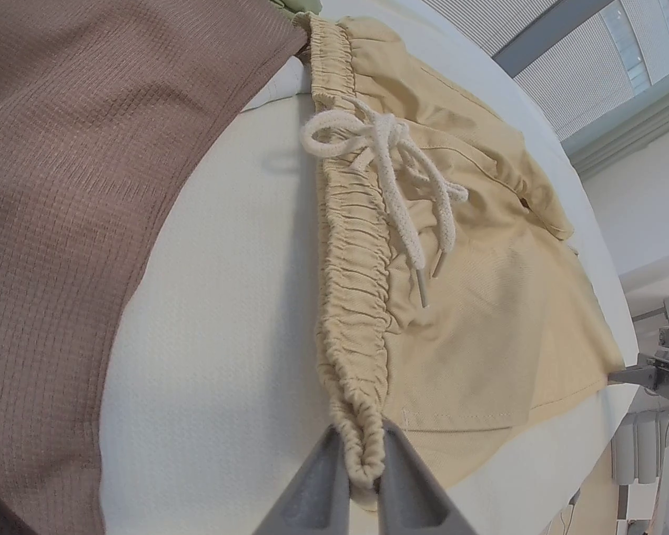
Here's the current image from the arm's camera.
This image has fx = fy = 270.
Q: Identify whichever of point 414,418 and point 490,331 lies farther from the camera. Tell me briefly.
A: That's point 490,331.
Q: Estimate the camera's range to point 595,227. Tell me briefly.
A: Roughly 711 millimetres from the viewpoint.
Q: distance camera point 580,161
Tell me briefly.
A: It's about 1316 millimetres away.
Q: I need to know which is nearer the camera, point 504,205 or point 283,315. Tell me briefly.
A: Point 283,315 is in front.
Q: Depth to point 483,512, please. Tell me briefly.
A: Close to 119 millimetres.
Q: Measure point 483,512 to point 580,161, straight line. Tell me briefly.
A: 2117 millimetres or so.
